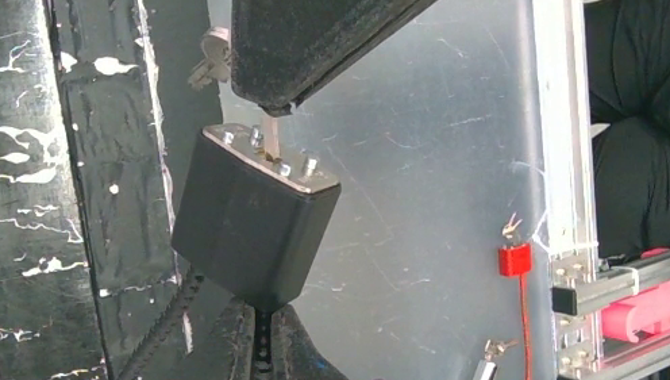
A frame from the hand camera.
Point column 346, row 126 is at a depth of 21.3 in.
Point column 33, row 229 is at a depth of 15.3 in.
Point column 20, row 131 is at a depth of 15.2 in.
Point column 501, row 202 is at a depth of 25.7 in.
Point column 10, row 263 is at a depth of 14.9 in.
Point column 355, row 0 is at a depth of 3.8 in.
